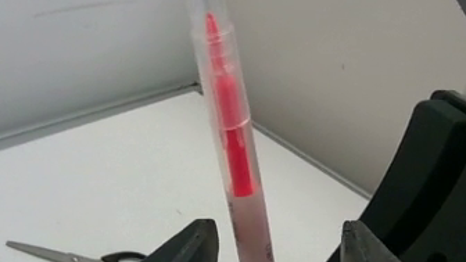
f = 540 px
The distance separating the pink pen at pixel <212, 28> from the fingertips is 5.8 centimetres.
